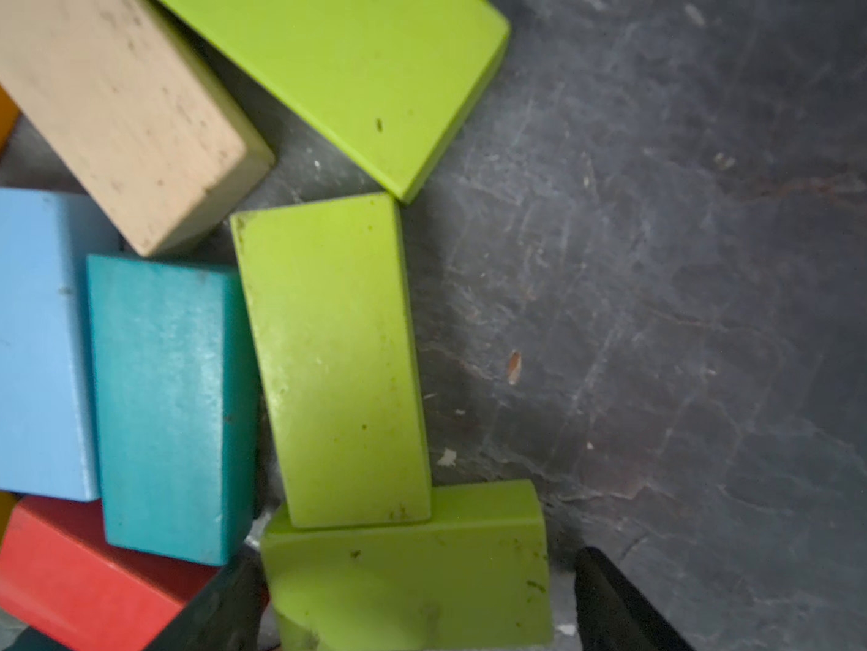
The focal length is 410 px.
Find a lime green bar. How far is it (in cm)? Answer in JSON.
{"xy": [408, 574], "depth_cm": 8.5}
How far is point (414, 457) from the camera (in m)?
0.081
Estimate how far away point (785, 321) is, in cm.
8.4
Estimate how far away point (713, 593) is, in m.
0.099
